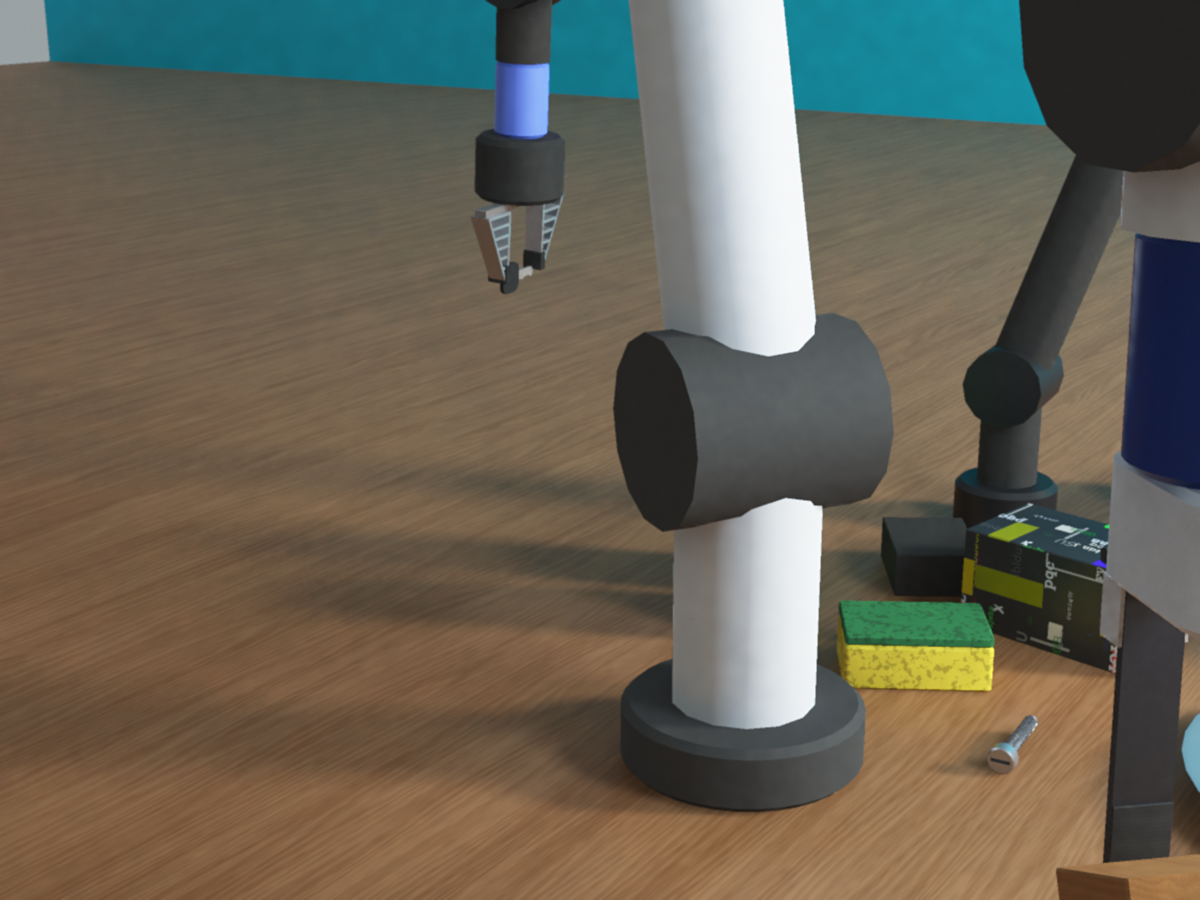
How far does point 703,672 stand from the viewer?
0.874 metres

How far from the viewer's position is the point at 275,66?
5065 millimetres

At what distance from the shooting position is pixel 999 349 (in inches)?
47.82

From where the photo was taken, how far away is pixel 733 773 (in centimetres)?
85.2

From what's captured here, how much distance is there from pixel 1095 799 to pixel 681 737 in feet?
0.705

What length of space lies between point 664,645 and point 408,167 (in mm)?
2221

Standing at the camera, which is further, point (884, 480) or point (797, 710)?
point (884, 480)

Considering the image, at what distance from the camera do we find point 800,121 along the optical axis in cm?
387.5

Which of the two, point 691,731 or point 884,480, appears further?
point 884,480

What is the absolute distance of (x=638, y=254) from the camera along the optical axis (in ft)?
7.604

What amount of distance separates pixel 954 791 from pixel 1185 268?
0.430 metres

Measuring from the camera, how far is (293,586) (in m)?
1.157

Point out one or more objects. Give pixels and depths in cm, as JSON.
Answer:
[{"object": "bolt", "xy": [1008, 750], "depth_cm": 89.5}, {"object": "sponge", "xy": [915, 646], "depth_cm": 99.0}]

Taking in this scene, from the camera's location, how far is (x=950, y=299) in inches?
80.21

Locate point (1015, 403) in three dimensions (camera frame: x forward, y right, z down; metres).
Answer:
(1.215, 0.295, -0.033)

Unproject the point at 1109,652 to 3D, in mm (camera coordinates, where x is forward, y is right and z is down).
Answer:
(1019, 304, 121)

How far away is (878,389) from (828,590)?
336 mm

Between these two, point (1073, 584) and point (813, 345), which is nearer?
point (813, 345)
